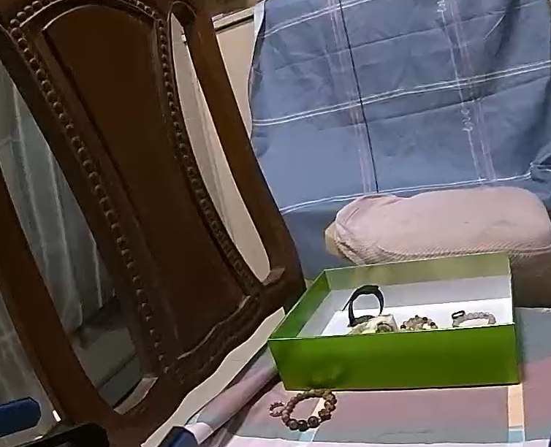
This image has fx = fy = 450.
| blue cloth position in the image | (413,72) |
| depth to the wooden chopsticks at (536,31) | Wooden chopsticks not found |
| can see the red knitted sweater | N |
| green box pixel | (399,361) |
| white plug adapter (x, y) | White plug adapter not visible |
